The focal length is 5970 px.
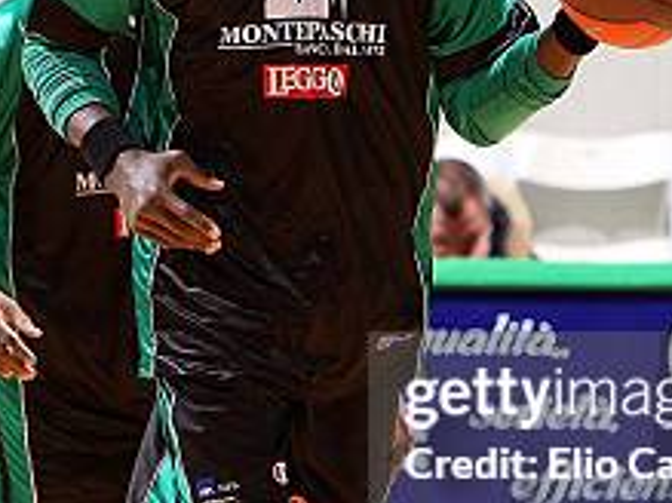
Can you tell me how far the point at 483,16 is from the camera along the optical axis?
12923 mm

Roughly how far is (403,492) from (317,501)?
270 inches

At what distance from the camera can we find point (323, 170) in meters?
12.4

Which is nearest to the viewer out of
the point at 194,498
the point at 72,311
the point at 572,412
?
the point at 194,498

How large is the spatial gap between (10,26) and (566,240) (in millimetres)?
13505

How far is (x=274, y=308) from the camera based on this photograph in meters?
12.4

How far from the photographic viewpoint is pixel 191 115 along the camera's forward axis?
495 inches

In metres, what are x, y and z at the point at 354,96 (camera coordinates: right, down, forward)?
(0.04, -0.32, 12.43)

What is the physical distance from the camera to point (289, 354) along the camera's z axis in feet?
40.6

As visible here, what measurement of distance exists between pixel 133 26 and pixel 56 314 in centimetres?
167

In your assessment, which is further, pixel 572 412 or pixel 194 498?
pixel 572 412

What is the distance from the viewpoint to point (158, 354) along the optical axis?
12566mm

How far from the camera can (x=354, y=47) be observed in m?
12.4

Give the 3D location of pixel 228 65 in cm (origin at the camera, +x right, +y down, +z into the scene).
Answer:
(-22, -39, 1243)

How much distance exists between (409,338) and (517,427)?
267 inches

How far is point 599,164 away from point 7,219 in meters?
13.2

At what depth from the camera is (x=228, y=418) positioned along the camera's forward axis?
12226 mm

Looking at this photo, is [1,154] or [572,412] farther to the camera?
[572,412]

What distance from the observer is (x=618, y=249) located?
27.3 m

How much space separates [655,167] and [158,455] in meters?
14.9

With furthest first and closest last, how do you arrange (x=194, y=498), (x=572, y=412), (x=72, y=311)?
(x=572, y=412) > (x=72, y=311) > (x=194, y=498)

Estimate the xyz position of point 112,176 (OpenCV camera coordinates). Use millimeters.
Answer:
(-458, -154, 12203)

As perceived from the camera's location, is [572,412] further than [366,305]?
Yes
